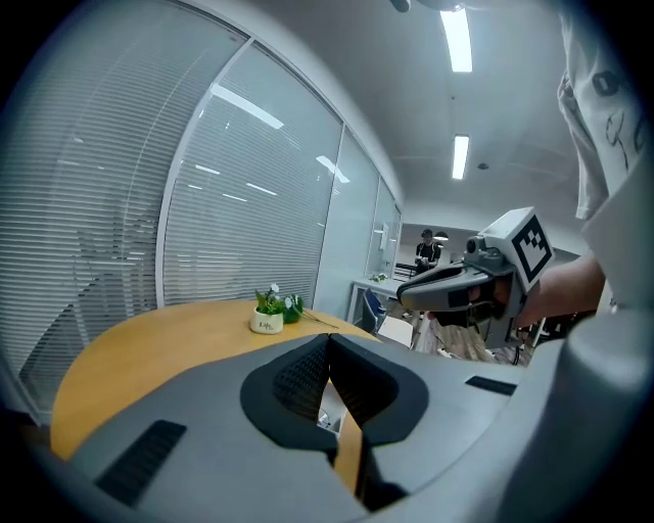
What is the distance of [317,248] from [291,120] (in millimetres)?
1066

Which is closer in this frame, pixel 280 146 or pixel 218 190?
pixel 218 190

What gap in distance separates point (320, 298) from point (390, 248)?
8.529 ft

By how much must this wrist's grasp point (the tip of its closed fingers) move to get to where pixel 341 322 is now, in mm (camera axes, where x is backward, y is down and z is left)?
(-660, 270, -62)

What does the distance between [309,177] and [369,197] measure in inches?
49.53

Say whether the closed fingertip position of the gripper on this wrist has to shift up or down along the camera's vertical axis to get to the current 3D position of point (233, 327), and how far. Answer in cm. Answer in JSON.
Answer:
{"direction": "down", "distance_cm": 20.5}

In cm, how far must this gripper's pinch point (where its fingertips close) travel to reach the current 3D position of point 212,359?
45.5

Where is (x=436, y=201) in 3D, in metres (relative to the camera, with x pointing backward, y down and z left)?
(-3.724, -1.701, -3.114)

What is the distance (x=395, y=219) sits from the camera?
11.671 ft

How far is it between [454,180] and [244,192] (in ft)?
16.22

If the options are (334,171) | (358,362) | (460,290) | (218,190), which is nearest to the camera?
(358,362)

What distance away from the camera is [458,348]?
5.870 ft

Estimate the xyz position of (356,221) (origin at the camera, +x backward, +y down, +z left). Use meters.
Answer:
(-1.890, -0.502, -0.351)

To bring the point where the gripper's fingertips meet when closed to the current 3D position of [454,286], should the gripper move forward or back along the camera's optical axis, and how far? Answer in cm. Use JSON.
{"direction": "forward", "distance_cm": 3.6}

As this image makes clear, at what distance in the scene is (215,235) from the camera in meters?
0.69

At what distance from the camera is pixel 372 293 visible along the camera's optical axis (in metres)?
1.43

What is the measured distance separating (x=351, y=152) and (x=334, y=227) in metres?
0.94

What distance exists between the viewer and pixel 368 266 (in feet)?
8.07

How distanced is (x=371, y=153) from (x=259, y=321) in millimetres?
2535

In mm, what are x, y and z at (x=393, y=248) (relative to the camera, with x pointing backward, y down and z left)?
(-3790, -313, -1696)

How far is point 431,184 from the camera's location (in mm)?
3726

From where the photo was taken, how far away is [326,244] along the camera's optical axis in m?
1.48

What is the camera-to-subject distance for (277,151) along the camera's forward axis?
0.86 meters

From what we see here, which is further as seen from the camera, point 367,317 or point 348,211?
point 348,211

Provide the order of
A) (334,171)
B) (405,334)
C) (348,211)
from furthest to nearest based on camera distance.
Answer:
(348,211) → (334,171) → (405,334)

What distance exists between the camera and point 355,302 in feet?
6.70

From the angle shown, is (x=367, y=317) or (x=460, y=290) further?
(x=367, y=317)
